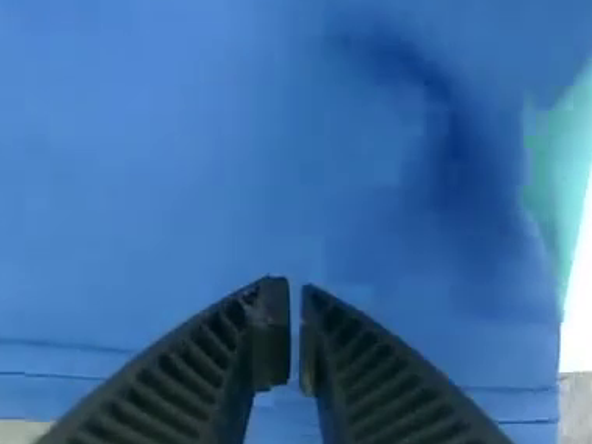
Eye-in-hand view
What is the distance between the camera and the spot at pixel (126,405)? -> The spot at pixel (126,405) sits about 3.8 inches away.
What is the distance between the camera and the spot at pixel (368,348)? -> The spot at pixel (368,348) sits about 4.5 inches away.
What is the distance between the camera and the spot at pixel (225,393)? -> The spot at pixel (225,393) sits about 4.1 inches away.
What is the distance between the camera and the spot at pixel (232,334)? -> The spot at pixel (232,334) sits about 4.7 inches away.
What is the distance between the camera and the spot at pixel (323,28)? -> The spot at pixel (323,28) sits about 7.2 inches away.
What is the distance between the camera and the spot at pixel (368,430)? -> The spot at pixel (368,430) sits about 3.8 inches away.
